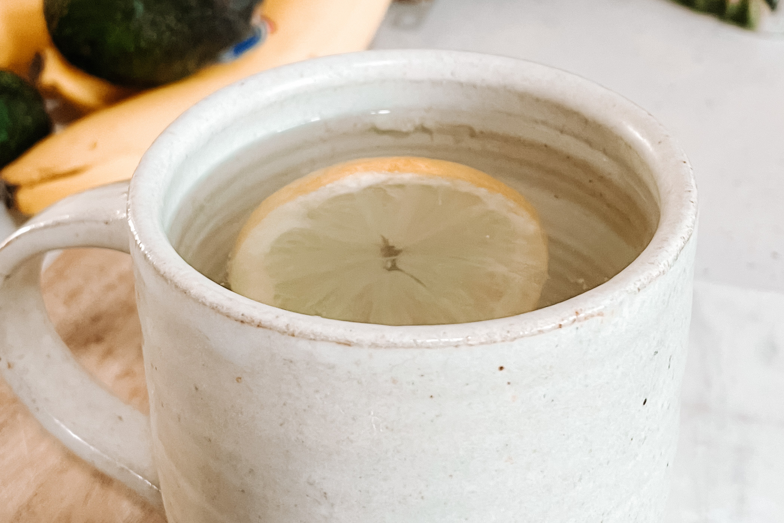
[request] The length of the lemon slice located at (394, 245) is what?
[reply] About 2.4 inches.
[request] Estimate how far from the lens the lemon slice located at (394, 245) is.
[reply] About 11.0 inches.
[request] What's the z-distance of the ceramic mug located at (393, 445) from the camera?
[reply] About 9.4 inches.
